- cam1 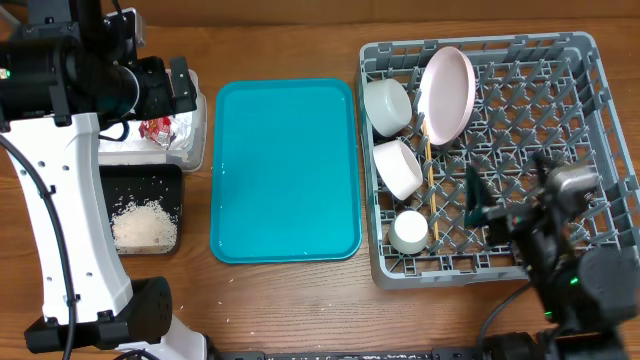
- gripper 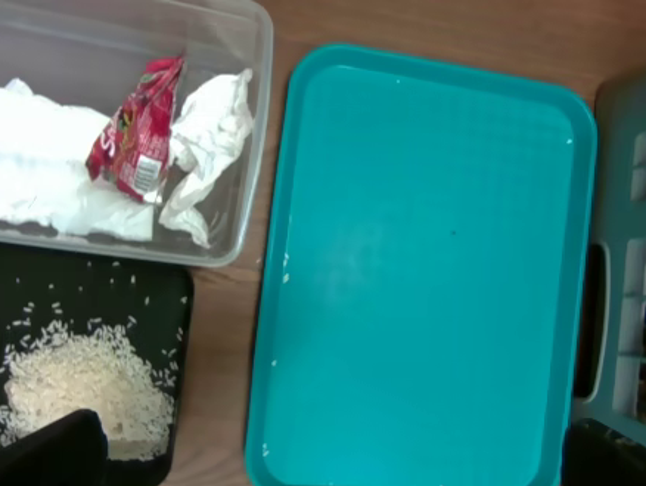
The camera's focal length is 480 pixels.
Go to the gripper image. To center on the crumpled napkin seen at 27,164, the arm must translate left.
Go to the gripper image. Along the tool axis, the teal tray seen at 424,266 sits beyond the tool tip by 0.34m.
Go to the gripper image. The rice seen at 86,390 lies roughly 0.37m from the fingertips.
